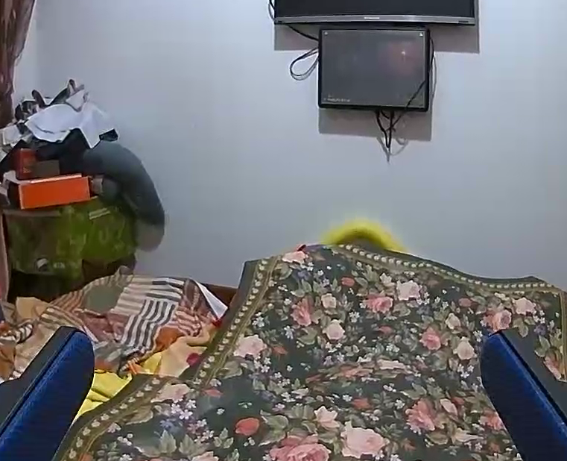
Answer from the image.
more distant: point [440, 79] or point [255, 205] = point [255, 205]
point [292, 409] z-depth (meters) = 0.5
depth reading for point [326, 326] (meters) = 0.9
3D distance between point [292, 409] and point [440, 79] (meters) = 1.4
deeper object, point [205, 100] vs point [497, 22] = point [205, 100]
lens-to-point [109, 110] distance (meters) = 2.0
